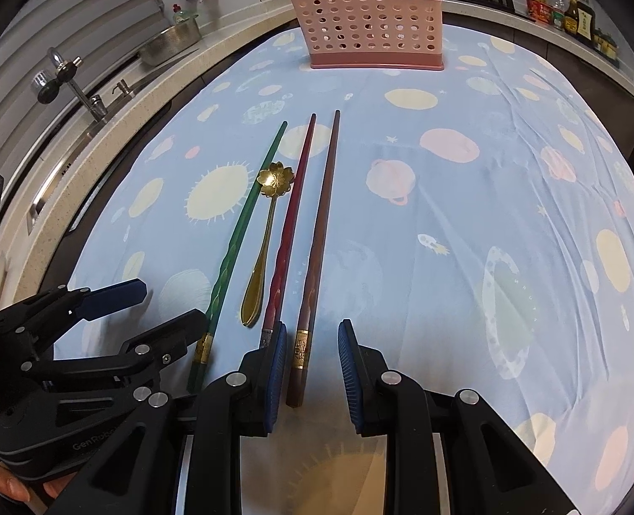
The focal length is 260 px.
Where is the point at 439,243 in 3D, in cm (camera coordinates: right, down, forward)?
(6.9, -0.8, 13.6)

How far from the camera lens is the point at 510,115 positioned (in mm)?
177

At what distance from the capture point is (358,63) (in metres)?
0.27

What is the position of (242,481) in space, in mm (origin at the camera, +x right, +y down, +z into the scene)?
(-39, 117, 95)

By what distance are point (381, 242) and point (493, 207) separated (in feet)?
0.27

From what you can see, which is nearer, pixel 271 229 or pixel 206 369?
pixel 206 369

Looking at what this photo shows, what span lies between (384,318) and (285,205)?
0.10 m

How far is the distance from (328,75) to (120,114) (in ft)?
1.19

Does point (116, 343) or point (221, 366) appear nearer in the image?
point (221, 366)

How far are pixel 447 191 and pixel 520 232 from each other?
56 millimetres

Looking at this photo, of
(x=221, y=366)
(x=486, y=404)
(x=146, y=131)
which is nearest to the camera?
(x=486, y=404)

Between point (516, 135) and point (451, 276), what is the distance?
16.6cm

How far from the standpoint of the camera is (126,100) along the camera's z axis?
553 millimetres

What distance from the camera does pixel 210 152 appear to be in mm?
234

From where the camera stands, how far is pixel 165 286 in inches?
6.58

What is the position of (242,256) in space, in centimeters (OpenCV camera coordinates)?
(-4.7, -0.1, 16.2)

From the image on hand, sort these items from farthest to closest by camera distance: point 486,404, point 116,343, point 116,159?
point 116,159
point 116,343
point 486,404

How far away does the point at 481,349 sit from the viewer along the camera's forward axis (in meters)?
0.10

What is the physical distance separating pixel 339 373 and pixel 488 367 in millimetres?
76

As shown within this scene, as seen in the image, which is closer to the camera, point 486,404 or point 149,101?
point 486,404

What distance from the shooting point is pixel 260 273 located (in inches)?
6.03

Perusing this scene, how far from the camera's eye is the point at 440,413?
2.56 inches

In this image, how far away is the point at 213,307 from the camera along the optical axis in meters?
0.15
